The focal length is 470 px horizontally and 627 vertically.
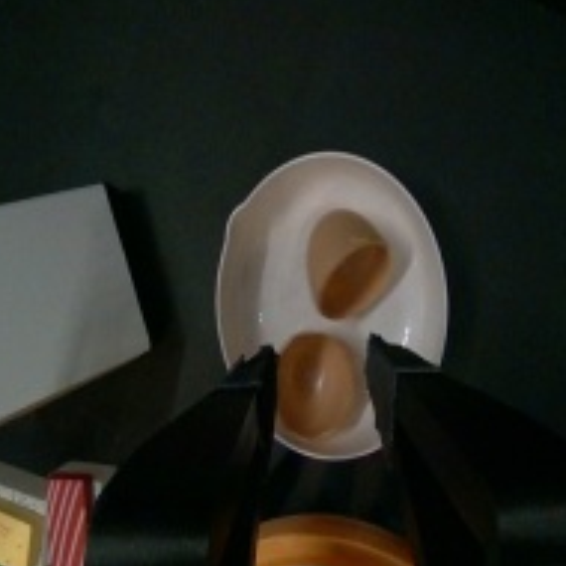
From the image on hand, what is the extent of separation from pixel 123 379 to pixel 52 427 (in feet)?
0.17

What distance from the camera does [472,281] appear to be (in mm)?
214

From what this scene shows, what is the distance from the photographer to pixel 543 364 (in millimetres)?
208

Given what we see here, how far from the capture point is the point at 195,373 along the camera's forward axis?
25.0 centimetres

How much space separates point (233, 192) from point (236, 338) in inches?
2.18

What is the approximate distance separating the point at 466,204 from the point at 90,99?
197 millimetres

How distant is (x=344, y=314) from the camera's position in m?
0.22

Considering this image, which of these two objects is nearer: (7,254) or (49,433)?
(7,254)

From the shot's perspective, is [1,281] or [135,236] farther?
[135,236]

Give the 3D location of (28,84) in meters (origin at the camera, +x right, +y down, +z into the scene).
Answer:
(-0.140, -0.082, 0.264)

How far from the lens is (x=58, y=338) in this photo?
208 mm

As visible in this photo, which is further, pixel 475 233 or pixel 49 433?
pixel 49 433

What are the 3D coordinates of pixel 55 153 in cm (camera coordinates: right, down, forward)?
(-12.5, -5.3, 26.2)

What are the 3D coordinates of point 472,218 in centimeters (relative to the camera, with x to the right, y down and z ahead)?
(8.7, -2.2, 21.3)

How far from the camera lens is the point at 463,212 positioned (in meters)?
0.21

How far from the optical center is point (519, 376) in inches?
8.31

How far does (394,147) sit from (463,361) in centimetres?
8.2

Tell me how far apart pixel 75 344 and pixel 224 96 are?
11.4 centimetres

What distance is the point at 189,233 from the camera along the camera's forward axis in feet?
0.81

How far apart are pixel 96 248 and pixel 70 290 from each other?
0.80 inches

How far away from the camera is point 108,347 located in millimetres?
223
